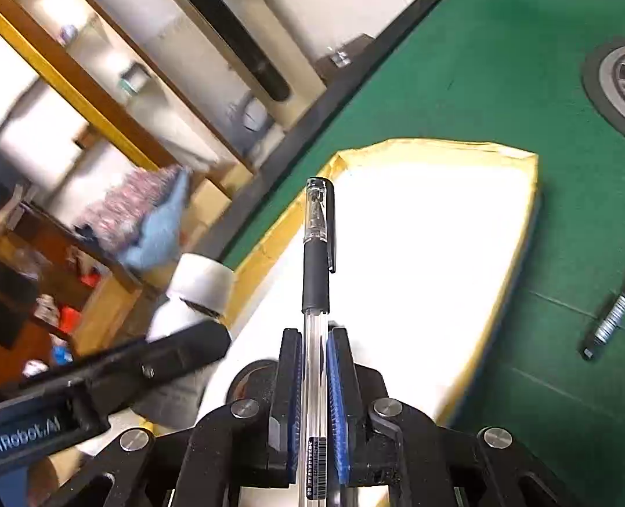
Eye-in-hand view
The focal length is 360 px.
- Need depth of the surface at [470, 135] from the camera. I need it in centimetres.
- About 27.9 centimetres.
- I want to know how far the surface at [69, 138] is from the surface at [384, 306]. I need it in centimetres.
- About 178.0 centimetres.
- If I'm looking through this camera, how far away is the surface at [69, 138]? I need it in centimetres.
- About 137.8 centimetres.
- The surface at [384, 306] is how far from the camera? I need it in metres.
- About 0.219 metres.
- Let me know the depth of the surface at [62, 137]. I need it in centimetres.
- About 135.3 centimetres.
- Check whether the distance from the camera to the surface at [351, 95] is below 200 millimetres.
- Nope.
